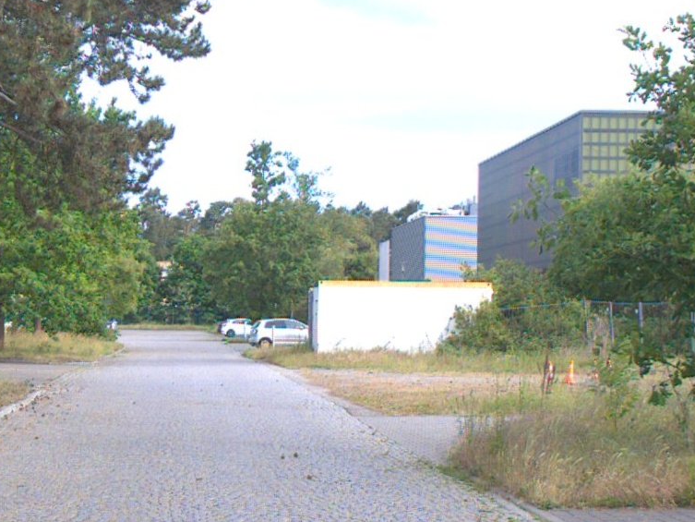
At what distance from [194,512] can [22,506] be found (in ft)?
5.06

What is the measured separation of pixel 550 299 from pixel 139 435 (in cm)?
3492

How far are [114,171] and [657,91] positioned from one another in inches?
730

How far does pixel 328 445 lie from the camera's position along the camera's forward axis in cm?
1934

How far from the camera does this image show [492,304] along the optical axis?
174 ft

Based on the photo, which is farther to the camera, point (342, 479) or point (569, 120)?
point (569, 120)

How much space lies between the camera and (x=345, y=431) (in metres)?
21.9

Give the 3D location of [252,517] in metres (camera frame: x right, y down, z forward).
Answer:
(-0.77, 1.99, 12.03)

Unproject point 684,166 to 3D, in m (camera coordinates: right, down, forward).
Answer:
(3.68, -0.98, 17.05)

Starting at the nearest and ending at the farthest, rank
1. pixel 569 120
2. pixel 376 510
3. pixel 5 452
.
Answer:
pixel 376 510 < pixel 5 452 < pixel 569 120

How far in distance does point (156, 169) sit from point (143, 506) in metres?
20.1

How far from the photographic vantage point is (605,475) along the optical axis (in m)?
14.3

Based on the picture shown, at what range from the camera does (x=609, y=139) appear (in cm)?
6858

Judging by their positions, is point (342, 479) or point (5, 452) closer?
point (342, 479)

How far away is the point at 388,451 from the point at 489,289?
1374 inches

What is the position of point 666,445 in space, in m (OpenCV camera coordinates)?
(3.25, 1.81, 15.74)

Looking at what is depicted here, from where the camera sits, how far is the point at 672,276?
15438mm

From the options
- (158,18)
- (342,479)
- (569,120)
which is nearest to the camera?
(342,479)

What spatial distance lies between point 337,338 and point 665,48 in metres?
37.0

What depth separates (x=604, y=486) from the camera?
14164mm

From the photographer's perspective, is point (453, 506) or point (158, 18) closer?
point (453, 506)

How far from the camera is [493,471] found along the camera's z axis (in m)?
15.4

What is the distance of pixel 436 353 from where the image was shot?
5160 centimetres
